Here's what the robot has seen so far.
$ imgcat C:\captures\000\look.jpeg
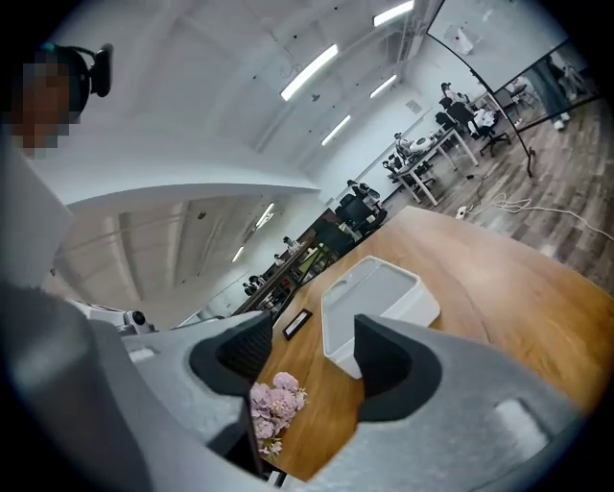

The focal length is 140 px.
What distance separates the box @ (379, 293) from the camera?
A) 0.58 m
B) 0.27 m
B
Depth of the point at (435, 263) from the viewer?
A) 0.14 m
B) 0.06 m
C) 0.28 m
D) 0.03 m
C
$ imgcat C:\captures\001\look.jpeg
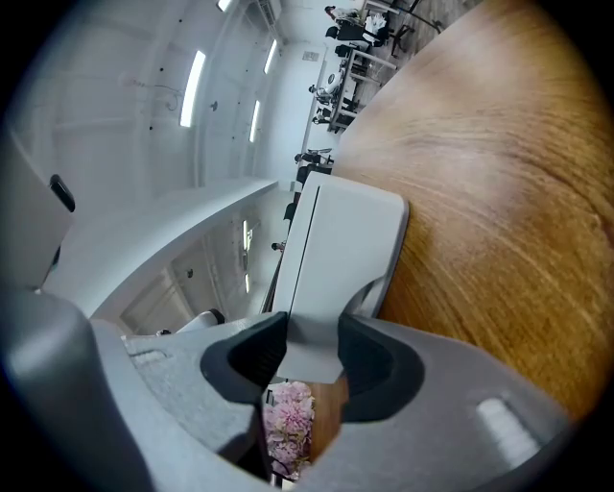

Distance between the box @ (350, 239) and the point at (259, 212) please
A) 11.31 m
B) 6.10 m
B
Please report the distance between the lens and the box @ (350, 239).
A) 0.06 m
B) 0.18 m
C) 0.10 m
C
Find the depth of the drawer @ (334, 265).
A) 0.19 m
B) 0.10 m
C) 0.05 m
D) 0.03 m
B
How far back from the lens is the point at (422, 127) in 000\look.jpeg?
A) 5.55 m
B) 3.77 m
B
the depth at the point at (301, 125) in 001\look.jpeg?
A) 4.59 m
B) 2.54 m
A
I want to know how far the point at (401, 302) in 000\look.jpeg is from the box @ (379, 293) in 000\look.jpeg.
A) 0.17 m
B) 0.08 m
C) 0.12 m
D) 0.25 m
B
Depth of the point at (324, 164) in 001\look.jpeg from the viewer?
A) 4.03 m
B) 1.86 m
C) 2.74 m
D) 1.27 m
C
